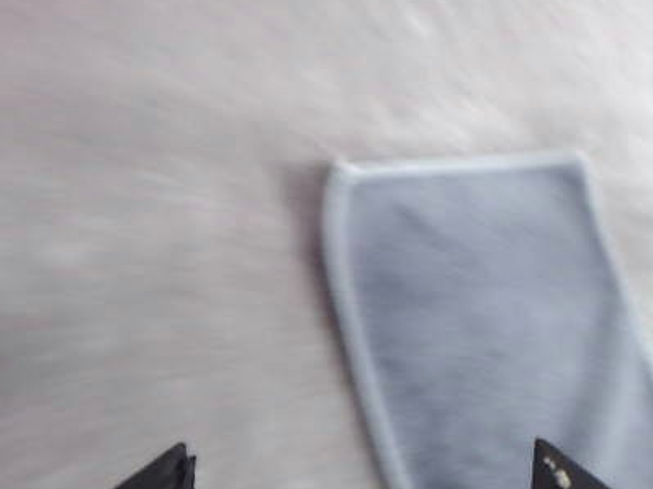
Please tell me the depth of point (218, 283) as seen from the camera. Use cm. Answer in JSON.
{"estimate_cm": 29.1}
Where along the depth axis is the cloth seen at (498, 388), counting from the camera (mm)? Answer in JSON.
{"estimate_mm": 361}
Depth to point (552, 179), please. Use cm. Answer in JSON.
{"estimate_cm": 48.0}
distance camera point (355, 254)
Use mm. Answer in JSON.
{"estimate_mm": 343}
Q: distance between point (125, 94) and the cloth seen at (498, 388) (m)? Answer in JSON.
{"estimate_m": 0.218}
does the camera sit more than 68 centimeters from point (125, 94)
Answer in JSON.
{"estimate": false}
